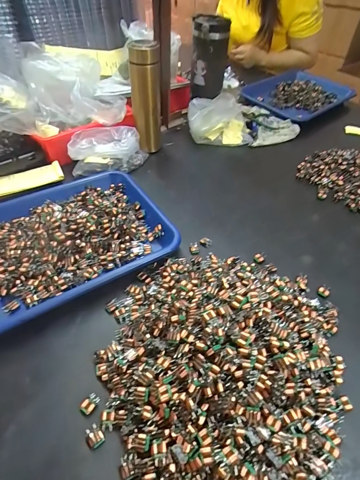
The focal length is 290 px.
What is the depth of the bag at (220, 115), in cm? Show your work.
Edges: (187, 118), (244, 118)
Actual size ≈ 14.8 cm
Size in the image = 244 - 187 = 57 px
Depth = focal length · actual size / size in the image = 290 · 14.8 / 57 = 75.3 cm
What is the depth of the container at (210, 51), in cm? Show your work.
Edges: (212, 14), (209, 99)
Actual size ≈ 21.5 cm
Size in the image = √((212 - 209)² + (99 - 14)²) = 85 px
Depth = focal length · actual size / size in the image = 290 · 21.5 / 85 = 73.4 cm
